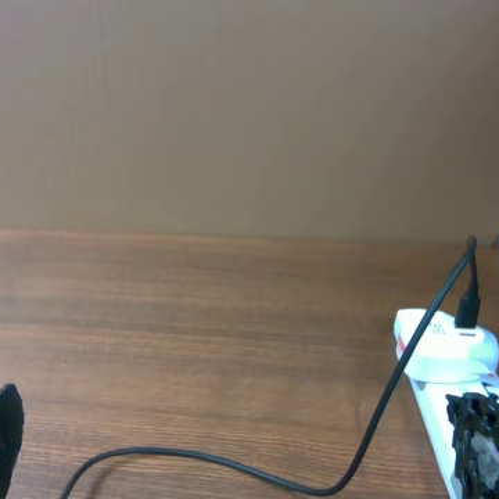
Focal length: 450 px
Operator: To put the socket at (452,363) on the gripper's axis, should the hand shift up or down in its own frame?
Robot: Down
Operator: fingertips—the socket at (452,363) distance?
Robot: About 11.2 in
